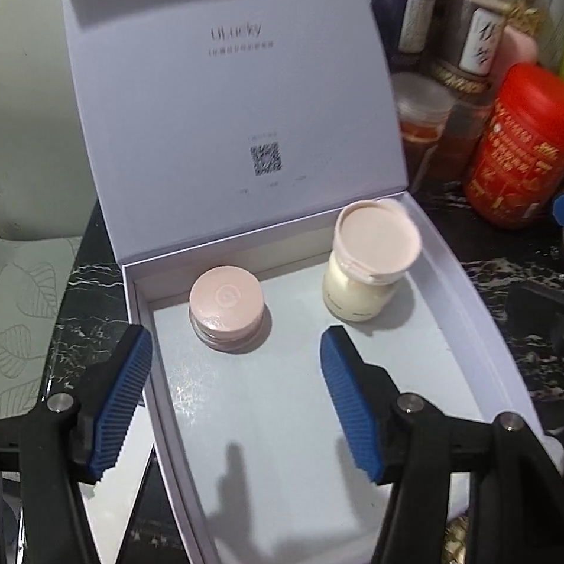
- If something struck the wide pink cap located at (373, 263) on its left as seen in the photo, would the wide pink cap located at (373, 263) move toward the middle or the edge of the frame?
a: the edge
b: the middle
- a
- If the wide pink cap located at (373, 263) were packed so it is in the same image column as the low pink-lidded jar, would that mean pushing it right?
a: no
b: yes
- a
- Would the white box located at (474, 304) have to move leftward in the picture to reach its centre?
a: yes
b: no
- a
